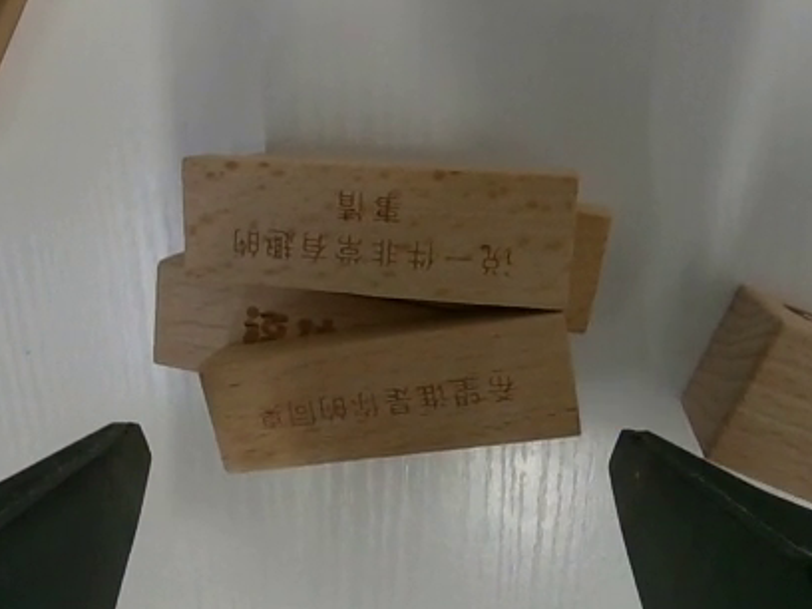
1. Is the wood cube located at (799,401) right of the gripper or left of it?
right
